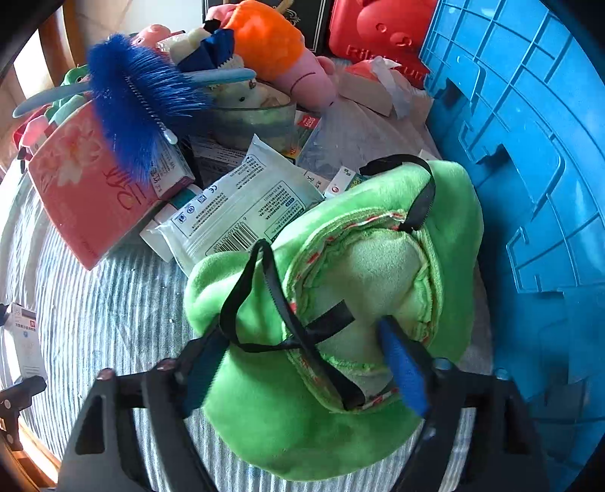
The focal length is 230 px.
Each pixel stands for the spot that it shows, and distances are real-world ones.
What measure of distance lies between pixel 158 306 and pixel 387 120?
0.349 m

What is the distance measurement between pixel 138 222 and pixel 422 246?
190 mm

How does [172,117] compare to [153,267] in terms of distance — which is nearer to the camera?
[172,117]

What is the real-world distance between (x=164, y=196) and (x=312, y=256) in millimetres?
126

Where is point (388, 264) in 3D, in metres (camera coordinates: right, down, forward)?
(0.041, 0.004, 0.106)

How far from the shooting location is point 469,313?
0.393ft

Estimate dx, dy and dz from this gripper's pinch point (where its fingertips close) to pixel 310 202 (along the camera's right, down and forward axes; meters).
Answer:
(0.005, -0.076, 0.038)

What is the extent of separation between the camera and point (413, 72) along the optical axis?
0.330m

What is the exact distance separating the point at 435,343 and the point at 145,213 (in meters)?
0.212

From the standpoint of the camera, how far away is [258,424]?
0.303 ft

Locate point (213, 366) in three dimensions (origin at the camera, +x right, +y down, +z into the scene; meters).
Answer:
(-0.037, 0.046, 0.084)

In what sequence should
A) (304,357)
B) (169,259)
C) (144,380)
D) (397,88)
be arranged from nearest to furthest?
(144,380), (304,357), (169,259), (397,88)

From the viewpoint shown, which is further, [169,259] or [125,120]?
[169,259]

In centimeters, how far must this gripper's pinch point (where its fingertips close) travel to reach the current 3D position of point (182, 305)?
9.8

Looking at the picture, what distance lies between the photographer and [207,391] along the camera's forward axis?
0.077 m

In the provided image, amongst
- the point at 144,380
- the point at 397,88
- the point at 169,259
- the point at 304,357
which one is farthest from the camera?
the point at 397,88

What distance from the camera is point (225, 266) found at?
0.106 metres

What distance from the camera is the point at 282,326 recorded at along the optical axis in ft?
0.308

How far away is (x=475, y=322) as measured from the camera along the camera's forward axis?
0.588ft

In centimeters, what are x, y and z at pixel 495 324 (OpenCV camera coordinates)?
(20.0, 7.1, 17.1)

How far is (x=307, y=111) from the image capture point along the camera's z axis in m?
0.254

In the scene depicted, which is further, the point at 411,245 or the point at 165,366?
the point at 411,245

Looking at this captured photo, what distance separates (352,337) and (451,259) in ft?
0.245

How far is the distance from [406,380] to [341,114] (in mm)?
303

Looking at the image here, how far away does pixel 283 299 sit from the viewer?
90 millimetres

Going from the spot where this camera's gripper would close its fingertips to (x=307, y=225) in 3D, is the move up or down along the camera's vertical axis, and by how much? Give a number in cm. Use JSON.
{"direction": "up", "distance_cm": 5.1}

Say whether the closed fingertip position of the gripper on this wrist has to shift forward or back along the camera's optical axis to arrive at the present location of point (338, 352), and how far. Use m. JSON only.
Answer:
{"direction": "back", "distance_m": 0.029}
